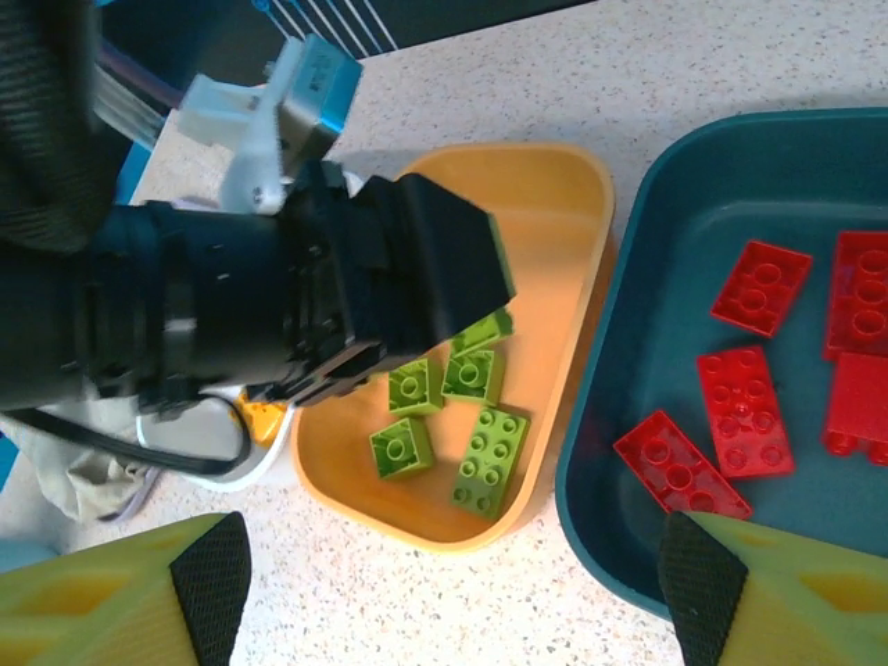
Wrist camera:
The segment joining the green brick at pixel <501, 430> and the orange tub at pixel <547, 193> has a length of 16 centimeters.
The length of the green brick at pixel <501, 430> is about 6 centimeters.
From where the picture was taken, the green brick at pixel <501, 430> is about 33 centimeters away.
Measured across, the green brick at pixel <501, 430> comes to 3 centimeters.
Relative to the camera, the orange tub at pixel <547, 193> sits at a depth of 36 centimeters.
